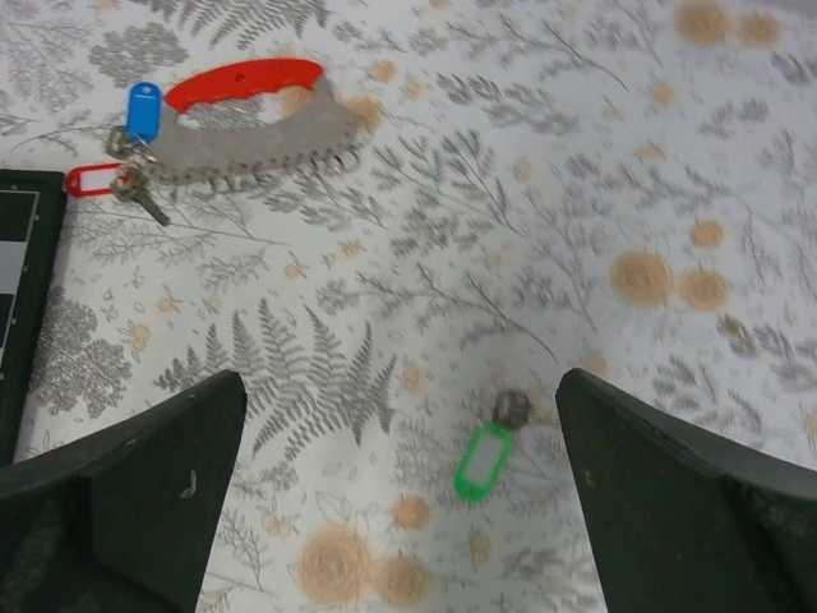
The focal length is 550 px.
### The small silver key located at (x=129, y=181) is the goal: which vertical direction on screen gets the green plastic tag located at (x=490, y=447) there?
up

### For the green plastic tag located at (x=490, y=447), the stationary target, which direction must the small silver key located at (x=129, y=181) be moved horizontally in the image?
right

### Getting the blue tag located at (x=144, y=98) to the green plastic tag located at (x=490, y=447) means moving it which way on screen, right or left?
right

### With the green plastic tag located at (x=490, y=447) as the reference, is the blue tag located at (x=144, y=98) down or up on screen?
up

